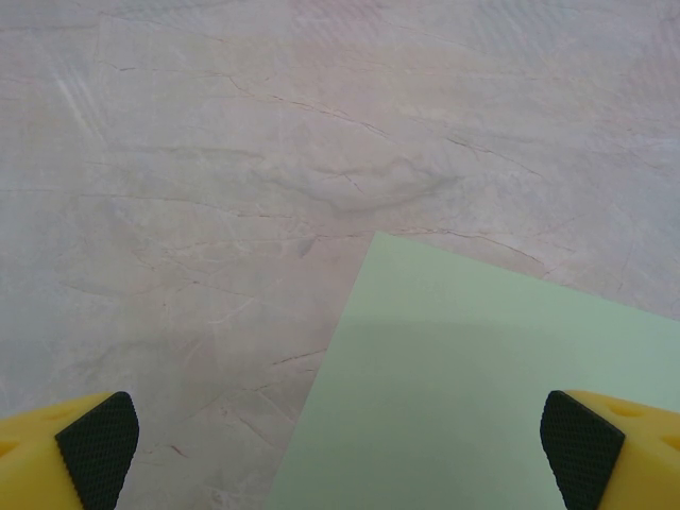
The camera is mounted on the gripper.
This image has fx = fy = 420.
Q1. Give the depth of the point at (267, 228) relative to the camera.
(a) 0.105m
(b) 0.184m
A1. (b)

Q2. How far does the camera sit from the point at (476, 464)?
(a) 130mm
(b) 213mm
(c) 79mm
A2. (a)

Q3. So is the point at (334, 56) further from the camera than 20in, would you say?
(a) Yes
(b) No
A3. (b)

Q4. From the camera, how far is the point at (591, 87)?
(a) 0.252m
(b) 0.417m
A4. (a)

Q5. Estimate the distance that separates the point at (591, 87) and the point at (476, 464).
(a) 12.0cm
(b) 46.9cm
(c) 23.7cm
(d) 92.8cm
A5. (c)

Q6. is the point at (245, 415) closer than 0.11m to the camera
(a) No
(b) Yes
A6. (a)

